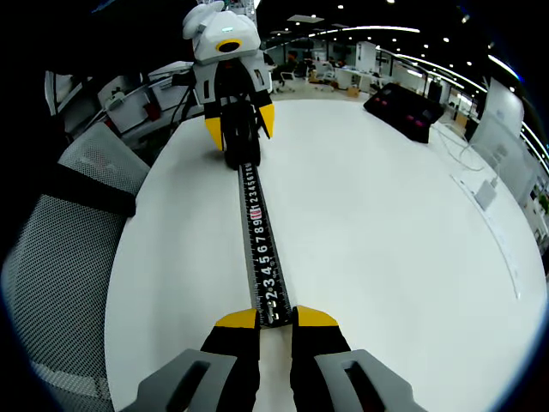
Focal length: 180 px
Q: Can you estimate how wide the black tape measure actually is? Answer in cm. Roughly is fine.
A: Roughly 3 centimetres.
Q: What is the depth value of the black tape measure? Answer in cm. Roughly is fine.
A: 13 centimetres or so.
